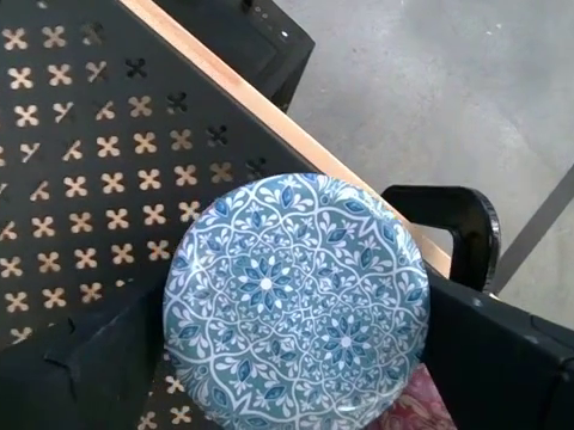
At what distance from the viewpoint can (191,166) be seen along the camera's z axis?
0.121m

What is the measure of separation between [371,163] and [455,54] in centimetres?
39.4

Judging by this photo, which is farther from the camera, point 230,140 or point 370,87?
point 370,87

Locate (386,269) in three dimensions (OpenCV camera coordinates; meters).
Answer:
(0.022, 0.012, 0.089)

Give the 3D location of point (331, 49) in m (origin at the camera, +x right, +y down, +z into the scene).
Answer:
(0.121, -0.454, 1.073)

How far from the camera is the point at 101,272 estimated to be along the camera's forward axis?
11.8 cm

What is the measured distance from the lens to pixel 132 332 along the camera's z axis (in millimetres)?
76

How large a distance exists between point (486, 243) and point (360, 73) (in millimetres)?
938

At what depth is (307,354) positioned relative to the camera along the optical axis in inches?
3.42

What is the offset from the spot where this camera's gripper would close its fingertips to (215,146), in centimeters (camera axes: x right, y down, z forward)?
(-2.5, -4.1, 1.2)

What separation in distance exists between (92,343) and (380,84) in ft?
3.770

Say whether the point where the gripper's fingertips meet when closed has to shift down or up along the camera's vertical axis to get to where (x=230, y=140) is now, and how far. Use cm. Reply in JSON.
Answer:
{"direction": "up", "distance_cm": 4.3}

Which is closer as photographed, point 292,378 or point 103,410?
point 103,410

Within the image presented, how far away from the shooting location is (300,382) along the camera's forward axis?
8.6cm

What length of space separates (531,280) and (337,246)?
4.490 ft

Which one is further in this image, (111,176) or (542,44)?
(542,44)

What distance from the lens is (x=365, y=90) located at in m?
1.097

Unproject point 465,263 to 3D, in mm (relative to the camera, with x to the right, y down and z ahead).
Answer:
(116, 32, 263)

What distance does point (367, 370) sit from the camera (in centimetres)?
8.9

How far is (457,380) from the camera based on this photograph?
0.279 feet

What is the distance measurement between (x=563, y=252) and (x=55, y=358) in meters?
1.479

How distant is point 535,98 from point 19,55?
1.381 m

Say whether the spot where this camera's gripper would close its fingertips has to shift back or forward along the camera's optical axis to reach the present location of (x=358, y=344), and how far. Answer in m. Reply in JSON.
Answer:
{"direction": "back", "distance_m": 0.021}

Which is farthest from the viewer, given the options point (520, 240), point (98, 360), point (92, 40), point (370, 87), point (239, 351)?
point (520, 240)

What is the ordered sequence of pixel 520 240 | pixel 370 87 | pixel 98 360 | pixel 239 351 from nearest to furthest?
pixel 98 360
pixel 239 351
pixel 370 87
pixel 520 240

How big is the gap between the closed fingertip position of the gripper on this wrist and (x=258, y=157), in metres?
0.042

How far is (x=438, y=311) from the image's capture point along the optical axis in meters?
0.091
